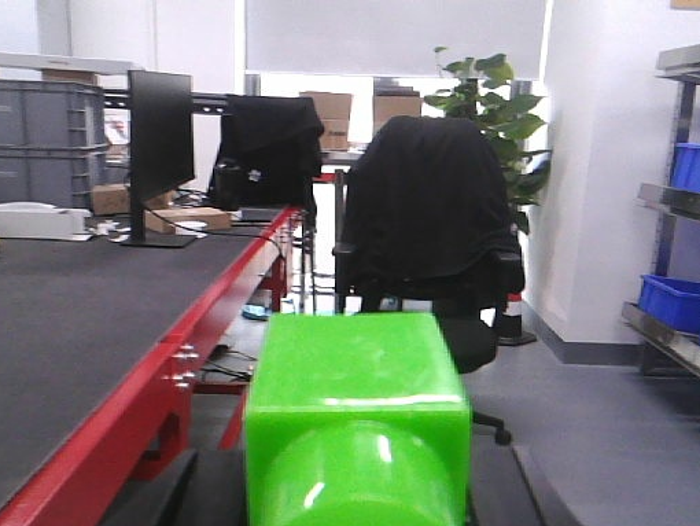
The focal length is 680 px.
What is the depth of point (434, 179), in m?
2.27
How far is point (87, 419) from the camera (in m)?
0.81
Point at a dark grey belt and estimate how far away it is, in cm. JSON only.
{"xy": [29, 331], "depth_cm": 113.2}
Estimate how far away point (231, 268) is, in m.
1.58
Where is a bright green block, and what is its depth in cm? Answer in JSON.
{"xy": [354, 398], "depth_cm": 8.8}
